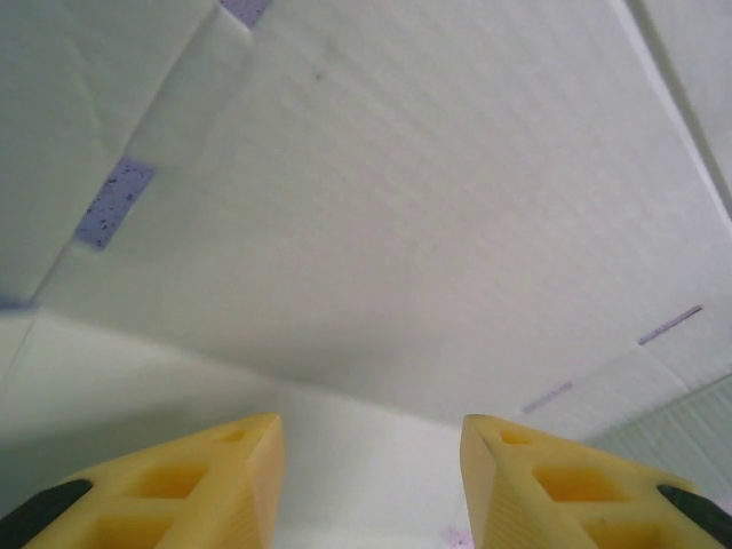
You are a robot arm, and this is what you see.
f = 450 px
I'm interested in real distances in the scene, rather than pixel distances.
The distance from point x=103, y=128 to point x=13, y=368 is 1.7 inches.
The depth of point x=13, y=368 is 2.9 inches.
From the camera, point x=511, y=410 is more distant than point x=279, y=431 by 2.4 inches.
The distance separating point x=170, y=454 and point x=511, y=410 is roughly 4.5 inches.
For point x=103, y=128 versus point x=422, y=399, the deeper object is point x=422, y=399.
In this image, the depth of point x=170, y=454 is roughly 2.8 inches.
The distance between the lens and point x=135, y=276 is 3.0 inches.
